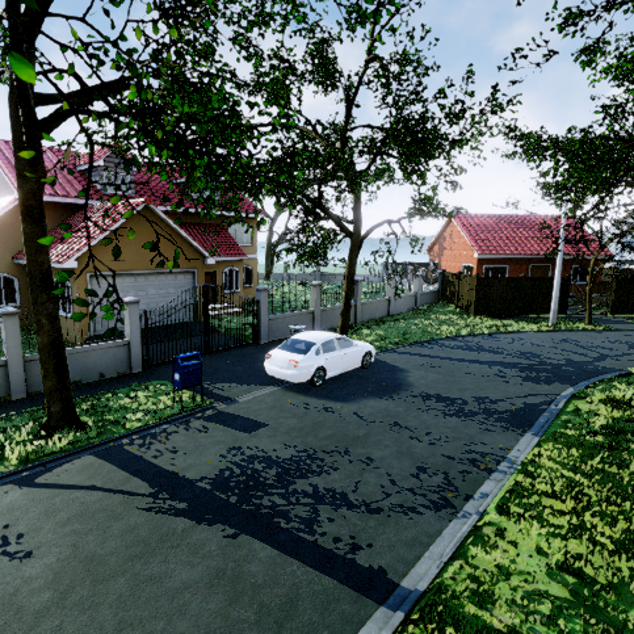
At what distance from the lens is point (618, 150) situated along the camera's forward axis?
1288 cm

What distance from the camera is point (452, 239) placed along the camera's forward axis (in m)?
36.6

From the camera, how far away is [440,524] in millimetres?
6818

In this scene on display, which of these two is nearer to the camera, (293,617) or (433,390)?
(293,617)

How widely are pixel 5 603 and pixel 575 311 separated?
1214 inches

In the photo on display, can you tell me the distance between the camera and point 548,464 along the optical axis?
28.7 ft

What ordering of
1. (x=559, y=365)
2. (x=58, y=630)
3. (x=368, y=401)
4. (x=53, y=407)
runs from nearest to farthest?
(x=58, y=630)
(x=53, y=407)
(x=368, y=401)
(x=559, y=365)

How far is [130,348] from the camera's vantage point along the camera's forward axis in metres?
13.6

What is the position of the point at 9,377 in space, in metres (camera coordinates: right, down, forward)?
(-8.28, 1.64, 11.01)

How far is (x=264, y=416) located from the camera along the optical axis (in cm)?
1079

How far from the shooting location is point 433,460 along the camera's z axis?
8.83 meters

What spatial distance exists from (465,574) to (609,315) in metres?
28.3

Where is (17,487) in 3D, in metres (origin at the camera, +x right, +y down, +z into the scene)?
(-5.42, 3.09, 7.40)

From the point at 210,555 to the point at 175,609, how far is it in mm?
929

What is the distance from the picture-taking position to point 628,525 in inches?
267

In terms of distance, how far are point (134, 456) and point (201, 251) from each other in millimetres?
13108

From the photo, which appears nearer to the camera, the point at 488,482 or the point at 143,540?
the point at 143,540

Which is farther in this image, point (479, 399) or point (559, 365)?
point (559, 365)

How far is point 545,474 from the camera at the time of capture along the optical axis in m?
8.26

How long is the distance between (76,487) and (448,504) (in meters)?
6.61

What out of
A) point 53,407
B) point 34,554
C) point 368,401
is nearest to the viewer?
point 34,554

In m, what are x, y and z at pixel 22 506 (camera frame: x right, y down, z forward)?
(-4.94, 3.18, 6.87)

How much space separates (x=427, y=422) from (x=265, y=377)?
18.2 ft
